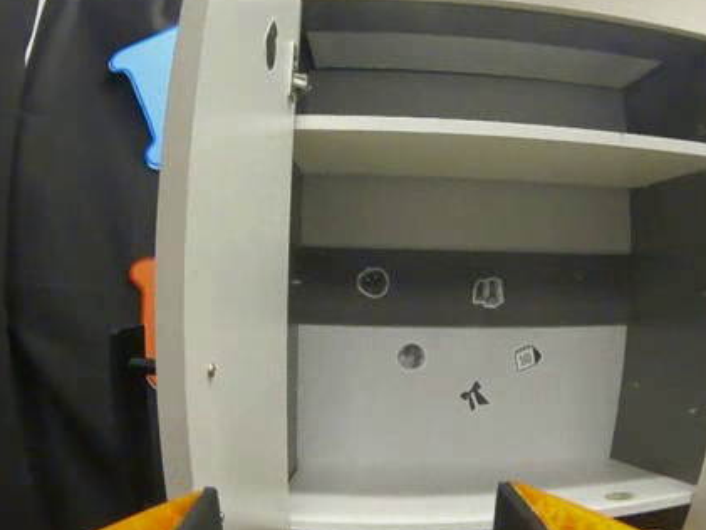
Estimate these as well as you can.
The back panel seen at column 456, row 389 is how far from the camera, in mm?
697

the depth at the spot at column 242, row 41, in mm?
277

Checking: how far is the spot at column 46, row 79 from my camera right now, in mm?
817

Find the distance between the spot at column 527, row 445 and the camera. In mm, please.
698

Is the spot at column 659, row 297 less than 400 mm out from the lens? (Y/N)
N

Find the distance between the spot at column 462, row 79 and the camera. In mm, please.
685

